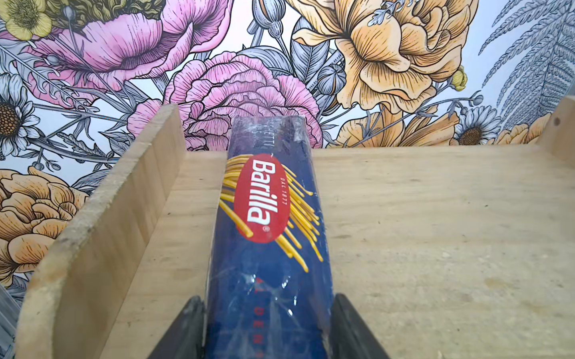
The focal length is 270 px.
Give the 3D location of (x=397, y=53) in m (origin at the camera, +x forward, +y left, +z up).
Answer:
(0.458, -0.185, 0.202)

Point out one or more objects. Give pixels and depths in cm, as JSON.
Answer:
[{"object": "Barilla pack", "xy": [271, 194], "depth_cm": 14.8}]

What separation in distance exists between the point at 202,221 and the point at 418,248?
0.506 feet

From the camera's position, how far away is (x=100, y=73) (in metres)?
0.359

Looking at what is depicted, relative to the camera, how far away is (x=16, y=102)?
0.350m

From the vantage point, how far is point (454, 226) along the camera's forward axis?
0.210 m

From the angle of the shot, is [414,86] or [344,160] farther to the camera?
[414,86]

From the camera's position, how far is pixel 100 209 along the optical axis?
136mm

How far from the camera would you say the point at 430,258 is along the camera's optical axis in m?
0.187

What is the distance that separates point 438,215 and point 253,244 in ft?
0.532

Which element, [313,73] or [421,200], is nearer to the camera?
[421,200]

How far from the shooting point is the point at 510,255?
0.628ft

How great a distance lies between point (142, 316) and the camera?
148 mm

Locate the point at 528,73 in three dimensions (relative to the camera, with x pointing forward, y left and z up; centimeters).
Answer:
(54.5, -46.5, 19.4)

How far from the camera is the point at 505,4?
45.6cm

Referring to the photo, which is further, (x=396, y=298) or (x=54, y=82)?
(x=54, y=82)

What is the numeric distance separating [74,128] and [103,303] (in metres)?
0.371

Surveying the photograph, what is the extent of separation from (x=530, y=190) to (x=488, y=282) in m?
0.121
